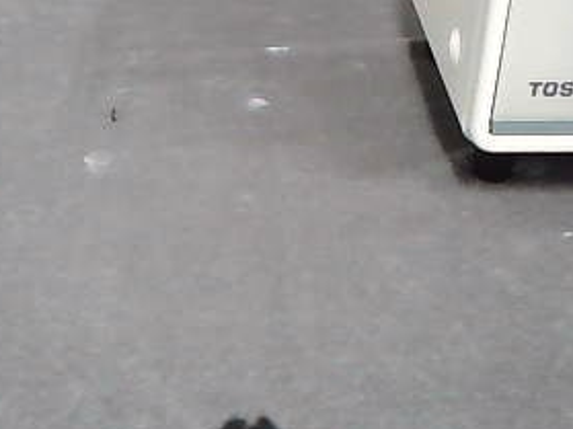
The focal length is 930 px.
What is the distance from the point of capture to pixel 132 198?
410mm

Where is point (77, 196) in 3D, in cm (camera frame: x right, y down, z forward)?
(-9.3, -0.8, 40.9)

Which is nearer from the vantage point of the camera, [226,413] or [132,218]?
[226,413]

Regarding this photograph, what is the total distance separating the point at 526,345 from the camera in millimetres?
329

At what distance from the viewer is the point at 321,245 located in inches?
14.99

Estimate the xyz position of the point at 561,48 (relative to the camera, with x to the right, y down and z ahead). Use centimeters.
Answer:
(10.9, -6.6, 37.9)

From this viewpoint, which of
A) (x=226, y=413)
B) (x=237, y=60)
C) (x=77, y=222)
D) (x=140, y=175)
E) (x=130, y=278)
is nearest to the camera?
(x=226, y=413)

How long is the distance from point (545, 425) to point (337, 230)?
12.8 centimetres

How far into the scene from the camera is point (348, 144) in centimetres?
45.7

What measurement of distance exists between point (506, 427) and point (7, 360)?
167mm

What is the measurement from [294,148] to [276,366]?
0.161 m

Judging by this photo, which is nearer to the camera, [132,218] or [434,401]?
[434,401]

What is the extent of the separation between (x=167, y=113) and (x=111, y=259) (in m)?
0.136

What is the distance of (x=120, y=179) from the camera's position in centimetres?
42.3

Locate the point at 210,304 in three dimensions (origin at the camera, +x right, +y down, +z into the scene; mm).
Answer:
(-28, 34, 344)

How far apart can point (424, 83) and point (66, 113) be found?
7.67 inches

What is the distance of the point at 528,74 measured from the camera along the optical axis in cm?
38.5

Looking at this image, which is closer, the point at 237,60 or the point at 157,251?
the point at 157,251

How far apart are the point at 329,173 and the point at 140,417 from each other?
0.580 feet

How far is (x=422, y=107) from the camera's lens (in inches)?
19.43

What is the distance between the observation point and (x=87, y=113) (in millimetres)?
482

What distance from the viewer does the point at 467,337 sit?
0.331 metres

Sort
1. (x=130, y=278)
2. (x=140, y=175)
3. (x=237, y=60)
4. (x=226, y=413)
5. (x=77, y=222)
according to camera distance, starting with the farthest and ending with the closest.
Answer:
(x=237, y=60), (x=140, y=175), (x=77, y=222), (x=130, y=278), (x=226, y=413)
